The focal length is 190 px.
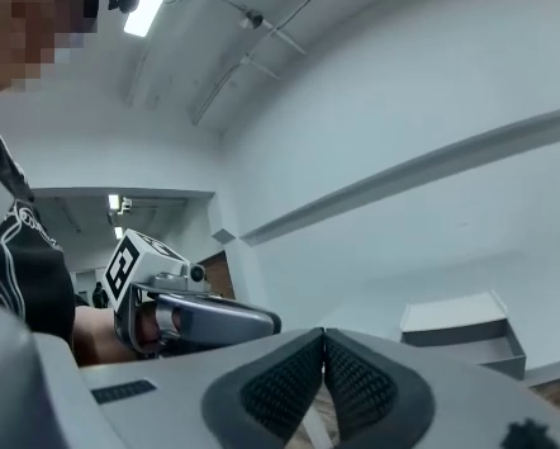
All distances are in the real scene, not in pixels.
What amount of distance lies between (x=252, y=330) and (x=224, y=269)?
2827 millimetres

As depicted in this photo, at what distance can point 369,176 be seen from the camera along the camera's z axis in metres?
1.192

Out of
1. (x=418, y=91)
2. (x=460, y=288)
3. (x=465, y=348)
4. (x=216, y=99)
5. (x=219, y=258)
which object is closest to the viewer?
(x=465, y=348)

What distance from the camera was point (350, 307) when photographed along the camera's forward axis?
0.816 metres

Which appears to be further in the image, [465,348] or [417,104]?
[417,104]

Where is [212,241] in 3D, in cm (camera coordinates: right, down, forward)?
(-102.0, 24.9, 289.4)

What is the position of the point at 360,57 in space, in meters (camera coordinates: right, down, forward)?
(0.567, -1.365, 1.174)

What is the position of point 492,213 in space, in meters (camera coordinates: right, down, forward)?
(1.279, -0.084, 0.727)

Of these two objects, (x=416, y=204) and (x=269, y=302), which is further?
(x=269, y=302)

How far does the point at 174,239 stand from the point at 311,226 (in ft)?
12.106

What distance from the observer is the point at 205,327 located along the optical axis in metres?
0.146

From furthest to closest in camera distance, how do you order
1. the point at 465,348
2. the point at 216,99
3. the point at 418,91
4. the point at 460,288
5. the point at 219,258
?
the point at 219,258 → the point at 216,99 → the point at 418,91 → the point at 460,288 → the point at 465,348

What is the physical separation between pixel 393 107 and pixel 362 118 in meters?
0.232

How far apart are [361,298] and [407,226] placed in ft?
2.086

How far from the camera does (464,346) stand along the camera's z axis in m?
0.240

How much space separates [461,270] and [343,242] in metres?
0.889

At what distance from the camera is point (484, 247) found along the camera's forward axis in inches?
29.89

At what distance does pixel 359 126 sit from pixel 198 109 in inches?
79.26

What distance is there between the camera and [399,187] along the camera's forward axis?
1.159 metres

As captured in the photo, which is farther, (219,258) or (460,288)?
(219,258)

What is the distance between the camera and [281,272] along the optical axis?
77.79 inches

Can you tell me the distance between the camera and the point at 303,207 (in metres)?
1.613

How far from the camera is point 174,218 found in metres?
4.174
